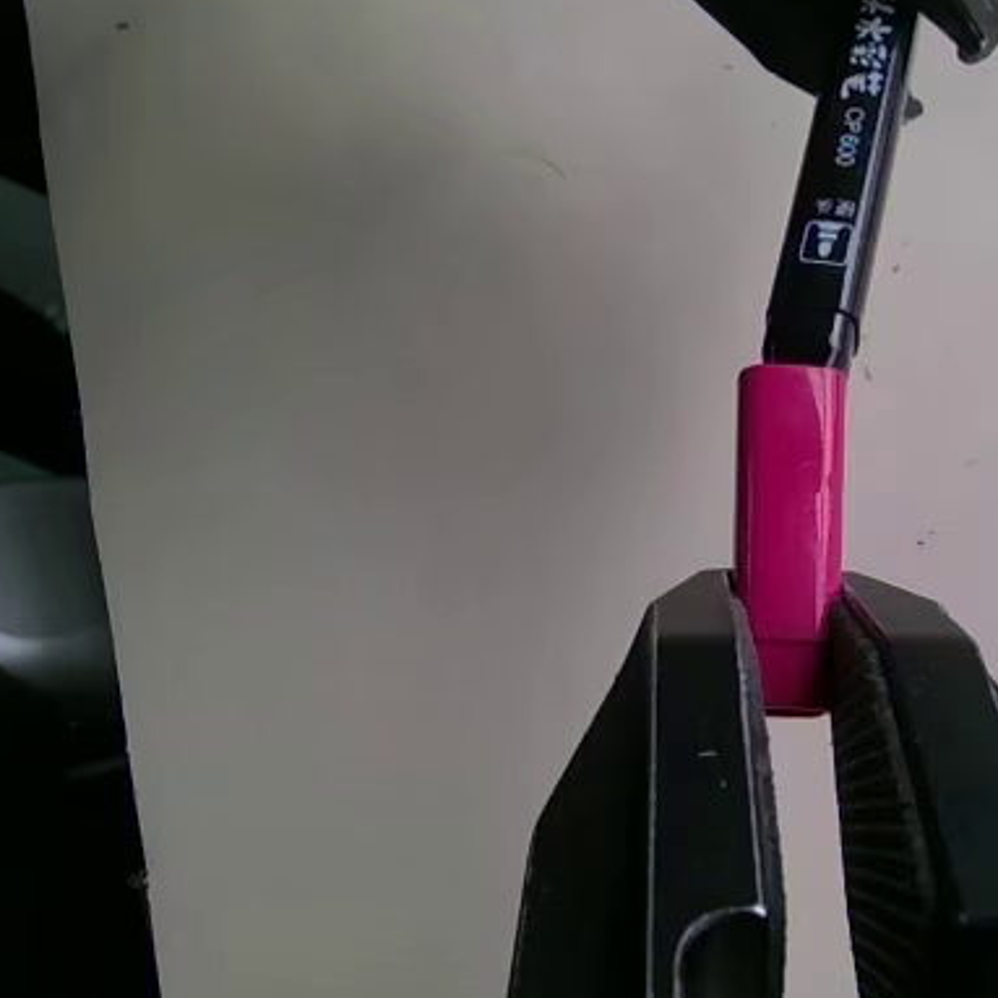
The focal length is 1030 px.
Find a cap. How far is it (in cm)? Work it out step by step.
Pixel: (790, 525)
Endpoints: (786, 712), (793, 366)
Apparent size = sqrt((793 - 786)^2 + (712 - 366)^2) = 346 px
Actual size ≈ 3.4 cm
Depth = focal length * actual size / apparent size = 1030 * 3.4 / 346 = 10.1 cm
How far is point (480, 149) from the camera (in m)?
0.201
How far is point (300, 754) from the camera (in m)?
0.170
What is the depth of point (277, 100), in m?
0.220
